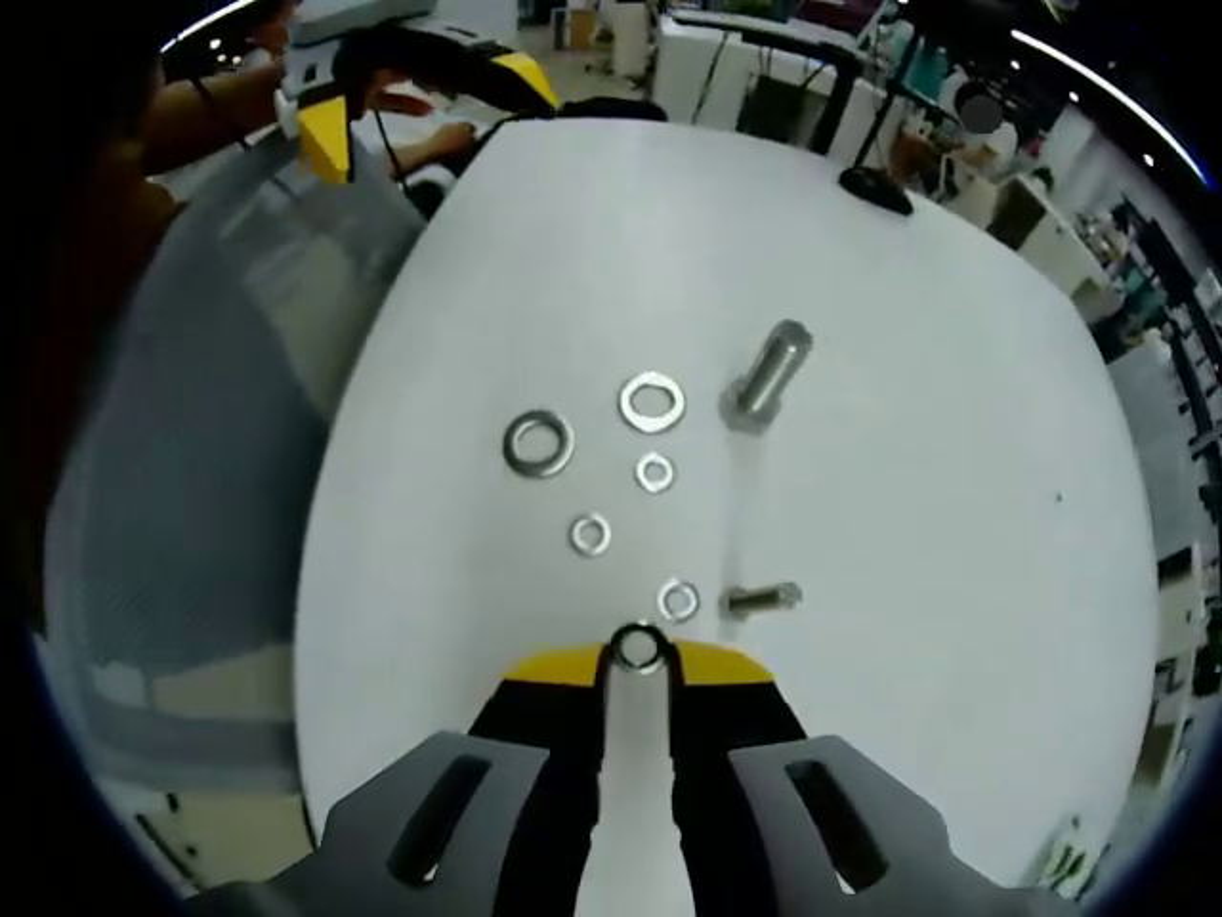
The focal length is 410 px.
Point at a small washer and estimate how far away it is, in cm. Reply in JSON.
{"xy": [652, 381], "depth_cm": 21.5}
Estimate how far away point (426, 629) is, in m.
0.162
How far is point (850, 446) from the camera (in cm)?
20.9
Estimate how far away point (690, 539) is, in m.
0.185
